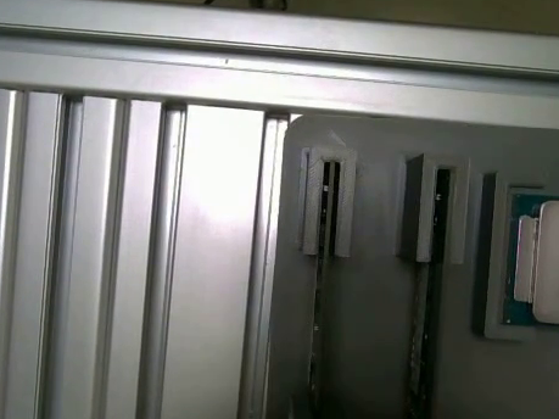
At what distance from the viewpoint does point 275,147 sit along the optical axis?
18.6 centimetres

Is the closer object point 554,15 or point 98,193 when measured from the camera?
point 98,193

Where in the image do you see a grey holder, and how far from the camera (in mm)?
(346, 206), 153 mm

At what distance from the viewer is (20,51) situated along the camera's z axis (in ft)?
0.62

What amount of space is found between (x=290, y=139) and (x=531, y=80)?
0.310 feet

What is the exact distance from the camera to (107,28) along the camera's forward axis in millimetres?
186

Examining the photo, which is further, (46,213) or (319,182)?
(46,213)

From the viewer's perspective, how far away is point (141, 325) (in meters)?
0.18

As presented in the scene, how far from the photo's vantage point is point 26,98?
0.612ft

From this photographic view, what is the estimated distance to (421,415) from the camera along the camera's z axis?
0.546ft

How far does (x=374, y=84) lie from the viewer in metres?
0.18

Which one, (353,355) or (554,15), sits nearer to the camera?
(353,355)

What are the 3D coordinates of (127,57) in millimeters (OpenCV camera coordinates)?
(-59, -59, 187)

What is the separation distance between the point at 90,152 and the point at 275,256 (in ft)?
0.27

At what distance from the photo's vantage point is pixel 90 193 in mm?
185

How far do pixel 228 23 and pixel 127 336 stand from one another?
0.13 m

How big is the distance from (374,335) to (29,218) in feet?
0.46

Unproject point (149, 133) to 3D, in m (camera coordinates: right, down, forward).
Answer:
(-0.050, -0.029, 0.185)
